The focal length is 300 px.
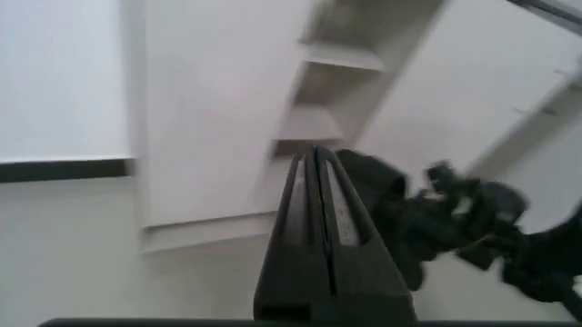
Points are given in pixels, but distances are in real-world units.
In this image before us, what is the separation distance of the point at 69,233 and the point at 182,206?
349 millimetres

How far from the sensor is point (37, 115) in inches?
20.76

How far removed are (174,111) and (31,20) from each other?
0.968 ft

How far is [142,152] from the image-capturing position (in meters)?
0.39

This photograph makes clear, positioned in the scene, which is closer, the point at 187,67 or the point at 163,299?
the point at 187,67

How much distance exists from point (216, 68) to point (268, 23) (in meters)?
0.08

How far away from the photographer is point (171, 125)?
38.2 cm

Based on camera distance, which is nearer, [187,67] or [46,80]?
[187,67]

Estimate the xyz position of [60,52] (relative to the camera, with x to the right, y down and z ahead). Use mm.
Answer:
(-373, -189, 482)

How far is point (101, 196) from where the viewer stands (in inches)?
26.70

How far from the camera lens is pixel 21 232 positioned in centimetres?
63.5

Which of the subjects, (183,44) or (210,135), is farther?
(210,135)

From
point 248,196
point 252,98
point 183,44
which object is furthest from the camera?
point 248,196

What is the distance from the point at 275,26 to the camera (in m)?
0.36

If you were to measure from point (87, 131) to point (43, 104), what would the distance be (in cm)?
8.2

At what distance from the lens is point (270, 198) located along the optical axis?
590 mm

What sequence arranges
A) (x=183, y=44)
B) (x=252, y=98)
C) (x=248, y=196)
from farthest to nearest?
(x=248, y=196), (x=252, y=98), (x=183, y=44)

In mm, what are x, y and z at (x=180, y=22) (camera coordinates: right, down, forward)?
(-112, -151, 307)

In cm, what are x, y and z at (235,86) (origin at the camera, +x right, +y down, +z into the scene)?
(-6.8, -10.5, 38.6)

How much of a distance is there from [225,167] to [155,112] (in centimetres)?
14.7

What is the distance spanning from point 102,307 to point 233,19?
593 mm

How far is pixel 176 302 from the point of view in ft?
2.08

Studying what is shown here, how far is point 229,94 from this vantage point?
38.9 cm
